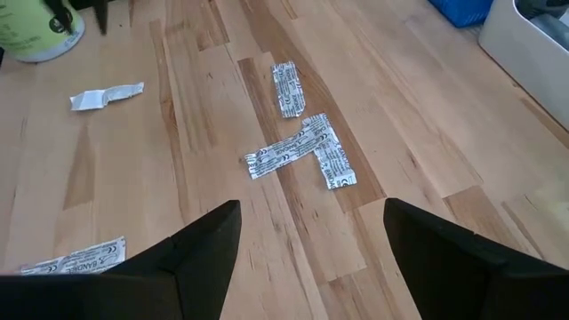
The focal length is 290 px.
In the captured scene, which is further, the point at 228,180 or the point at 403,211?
the point at 228,180

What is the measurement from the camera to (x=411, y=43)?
35.7cm

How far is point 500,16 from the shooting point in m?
0.299

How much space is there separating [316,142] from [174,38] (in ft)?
0.863

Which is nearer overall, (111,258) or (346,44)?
(111,258)

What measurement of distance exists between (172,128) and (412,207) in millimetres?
290

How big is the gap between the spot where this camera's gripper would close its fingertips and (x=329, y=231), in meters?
0.153

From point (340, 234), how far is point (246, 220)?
8.5 cm

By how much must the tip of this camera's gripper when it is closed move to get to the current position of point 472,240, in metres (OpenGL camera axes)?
(0.035, -0.002, 0.038)

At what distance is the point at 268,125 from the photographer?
0.314m

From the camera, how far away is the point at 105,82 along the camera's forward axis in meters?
0.370

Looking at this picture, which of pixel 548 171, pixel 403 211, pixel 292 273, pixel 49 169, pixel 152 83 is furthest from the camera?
pixel 152 83

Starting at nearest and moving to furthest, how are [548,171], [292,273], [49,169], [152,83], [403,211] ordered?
[403,211] → [292,273] → [548,171] → [49,169] → [152,83]

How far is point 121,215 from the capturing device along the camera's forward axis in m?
0.277

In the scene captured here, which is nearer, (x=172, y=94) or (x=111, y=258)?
(x=111, y=258)

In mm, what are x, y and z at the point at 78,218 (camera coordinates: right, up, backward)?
(-207, -58, -280)

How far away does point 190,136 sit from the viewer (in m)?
0.316

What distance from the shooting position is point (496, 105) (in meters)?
0.302

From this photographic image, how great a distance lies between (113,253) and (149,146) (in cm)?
11.5

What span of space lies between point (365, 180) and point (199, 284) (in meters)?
0.226

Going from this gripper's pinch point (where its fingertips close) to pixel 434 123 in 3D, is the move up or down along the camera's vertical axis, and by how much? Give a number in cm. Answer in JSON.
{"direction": "up", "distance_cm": 5.6}

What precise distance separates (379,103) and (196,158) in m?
0.205

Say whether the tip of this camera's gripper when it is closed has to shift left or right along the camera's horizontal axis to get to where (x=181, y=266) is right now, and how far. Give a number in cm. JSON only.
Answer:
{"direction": "left", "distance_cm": 3.3}

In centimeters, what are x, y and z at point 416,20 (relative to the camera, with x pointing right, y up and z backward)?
(16.7, 18.4, -37.7)

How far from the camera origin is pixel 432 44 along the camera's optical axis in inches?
13.87

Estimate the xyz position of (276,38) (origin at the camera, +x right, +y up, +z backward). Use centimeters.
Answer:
(-1.7, 16.0, -38.2)

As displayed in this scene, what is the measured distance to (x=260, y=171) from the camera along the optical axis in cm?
28.7
